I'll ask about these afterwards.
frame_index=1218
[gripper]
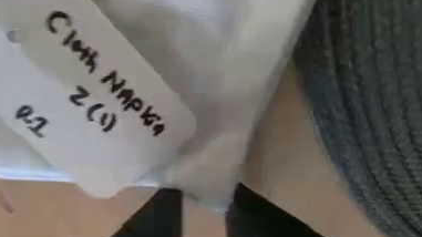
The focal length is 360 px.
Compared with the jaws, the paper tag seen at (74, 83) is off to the left.
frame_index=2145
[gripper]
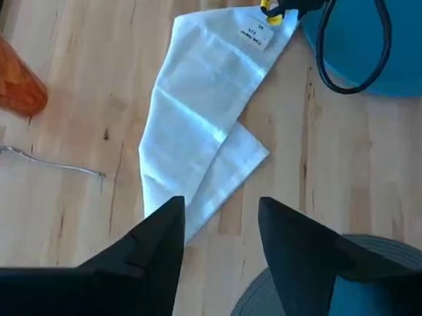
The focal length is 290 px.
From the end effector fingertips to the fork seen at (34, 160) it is 15.0 inches.
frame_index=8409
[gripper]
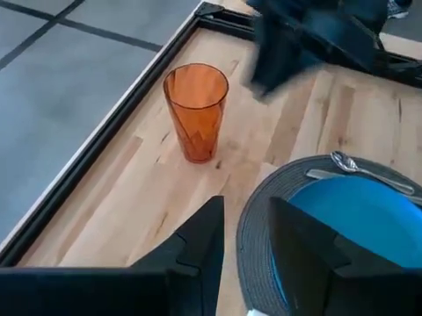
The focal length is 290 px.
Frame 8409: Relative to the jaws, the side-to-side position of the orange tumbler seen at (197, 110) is 1.7 inches left.
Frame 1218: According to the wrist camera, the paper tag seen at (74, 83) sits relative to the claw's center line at 1.5 inches up.
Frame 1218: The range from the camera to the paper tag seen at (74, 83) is 3.5 inches.
